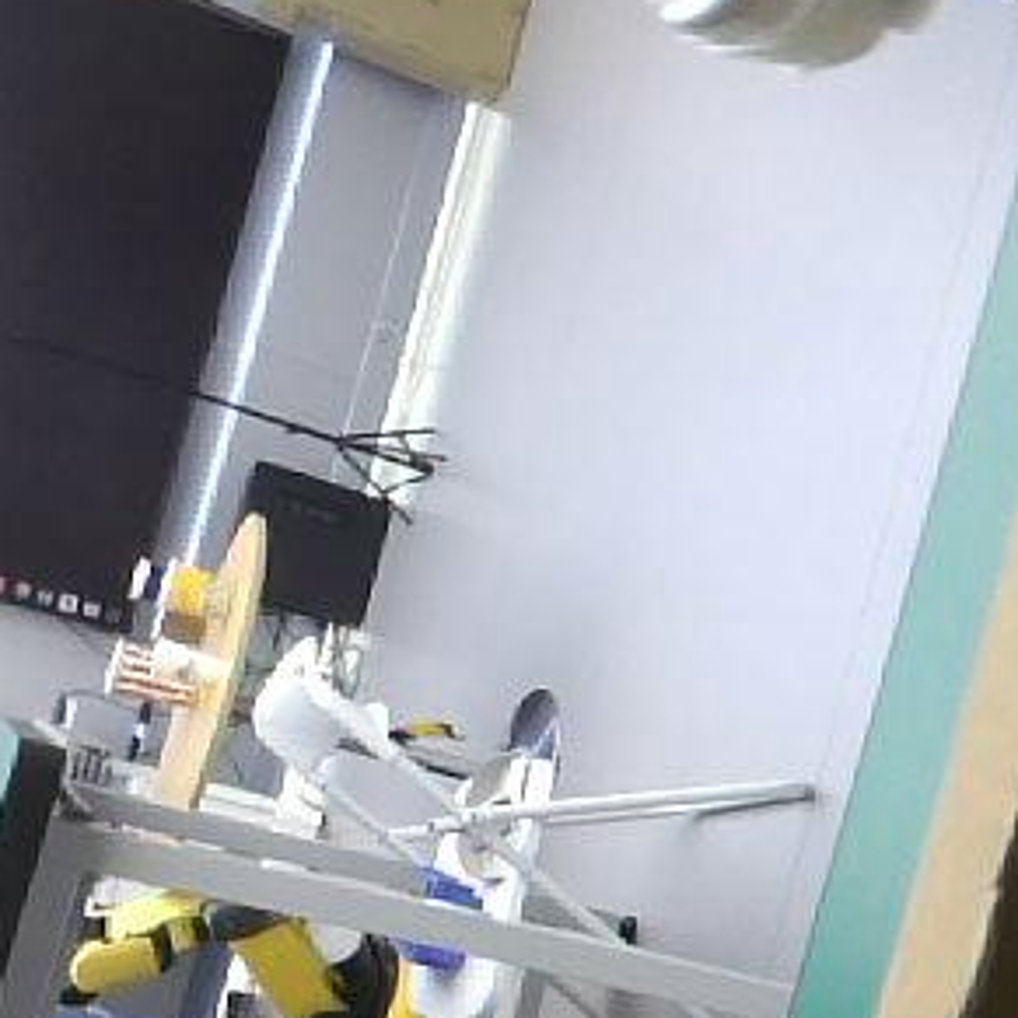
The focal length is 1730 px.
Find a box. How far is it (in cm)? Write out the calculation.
Pixel: (435, 19)
Opposite edges: (295, 26), (522, 26)
Span in the image = 522 − 295 = 227 px
Physical span ≈ 78.9 cm
Depth = focal length × physical span / span in the image = 1730 × 78.9 / 227 = 601.3 cm
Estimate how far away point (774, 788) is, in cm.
305.5
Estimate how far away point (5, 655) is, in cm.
606.9
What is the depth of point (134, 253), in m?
6.090
